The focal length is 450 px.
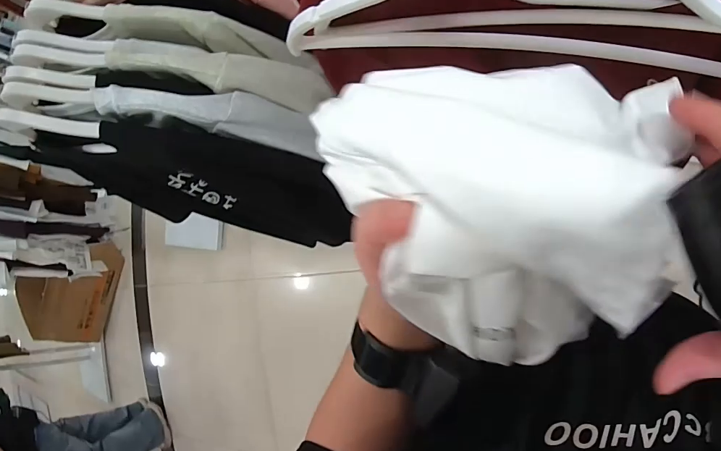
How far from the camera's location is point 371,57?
0.362 metres

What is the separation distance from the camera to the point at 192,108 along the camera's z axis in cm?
34.7

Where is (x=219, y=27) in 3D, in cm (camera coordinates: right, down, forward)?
(-14.5, -18.4, 38.4)

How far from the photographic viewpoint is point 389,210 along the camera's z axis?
222mm

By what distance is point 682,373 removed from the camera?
136mm

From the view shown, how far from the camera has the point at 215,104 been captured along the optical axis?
1.172ft

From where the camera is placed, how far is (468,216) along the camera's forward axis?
18.6 cm

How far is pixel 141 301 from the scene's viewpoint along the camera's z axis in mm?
2038

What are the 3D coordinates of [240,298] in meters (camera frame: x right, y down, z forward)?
(-0.493, 0.289, 1.743)

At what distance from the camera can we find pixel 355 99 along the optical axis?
219mm

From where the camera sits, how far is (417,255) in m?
0.216
